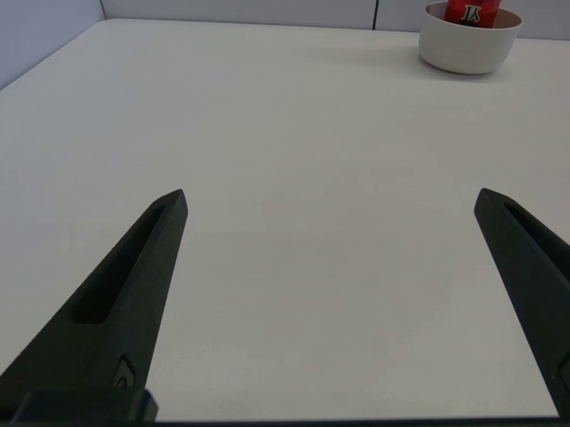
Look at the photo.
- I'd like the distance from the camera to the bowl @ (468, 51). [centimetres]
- Looks like 41.8 centimetres.
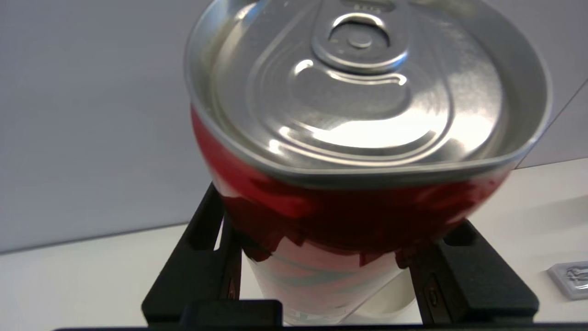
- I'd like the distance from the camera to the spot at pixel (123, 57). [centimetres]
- Looks like 24.4 centimetres.
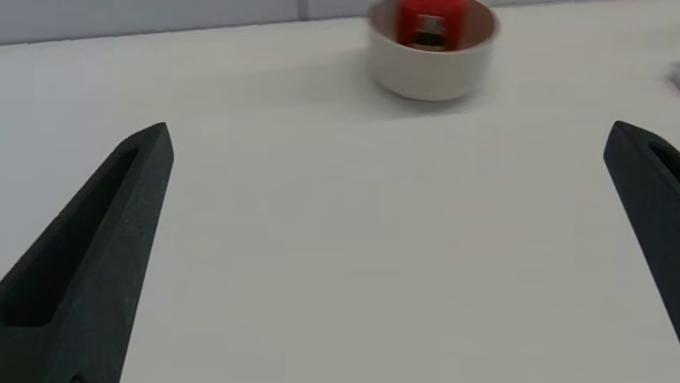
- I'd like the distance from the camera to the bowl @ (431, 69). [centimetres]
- Looks like 46.2 centimetres.
